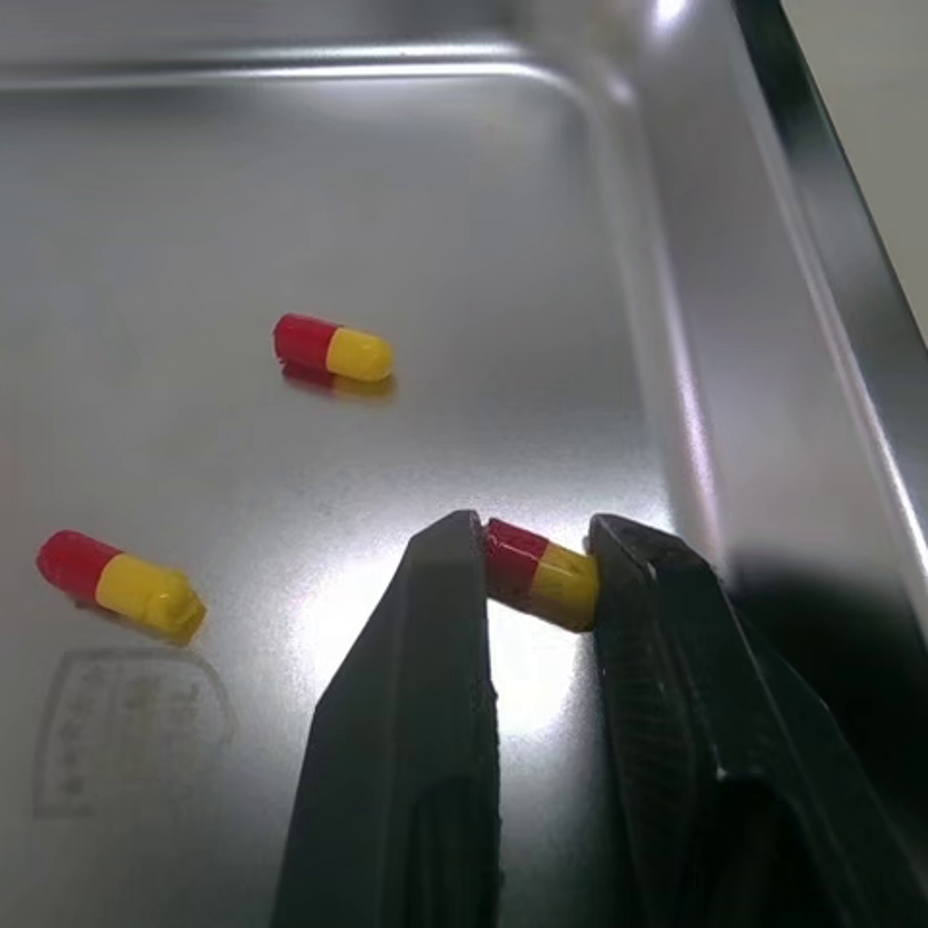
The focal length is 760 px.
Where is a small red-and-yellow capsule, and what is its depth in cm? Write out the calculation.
Position in the image: (149, 594)
Edge pixels: (40, 548), (203, 616)
Size in the image = √((203 - 40)² + (616 - 548)²) = 177 px
Actual size ≈ 2.2 cm
Depth = focal length × actual size / size in the image = 760 × 2.2 / 177 = 9.4 cm
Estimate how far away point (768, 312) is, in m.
0.099
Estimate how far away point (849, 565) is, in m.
0.082
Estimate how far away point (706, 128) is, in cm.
11.8
